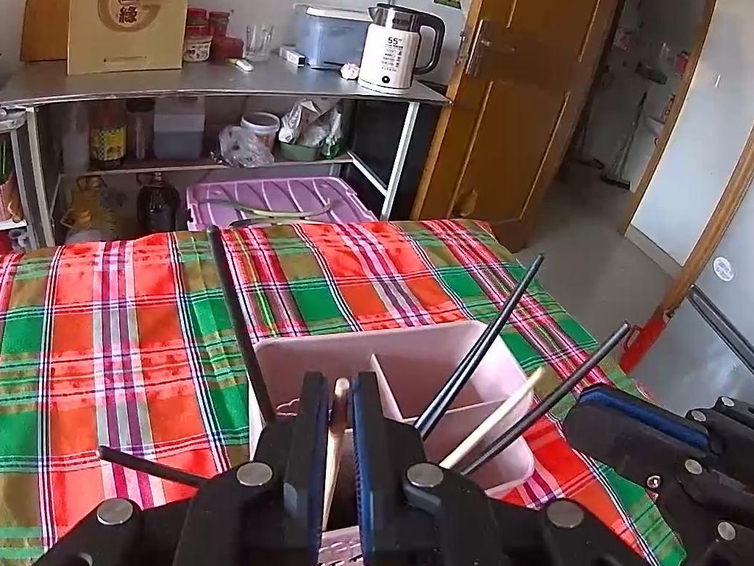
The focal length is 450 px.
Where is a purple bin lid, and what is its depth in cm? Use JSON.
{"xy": [277, 203], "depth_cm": 134.6}
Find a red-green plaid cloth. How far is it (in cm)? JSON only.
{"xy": [57, 380], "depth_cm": 31.4}
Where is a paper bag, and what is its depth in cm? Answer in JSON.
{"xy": [130, 12], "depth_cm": 88.8}
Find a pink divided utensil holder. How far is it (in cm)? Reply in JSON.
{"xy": [424, 350], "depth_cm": 26.3}
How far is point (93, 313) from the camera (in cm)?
37.9
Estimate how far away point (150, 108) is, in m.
1.206
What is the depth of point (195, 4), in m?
1.160
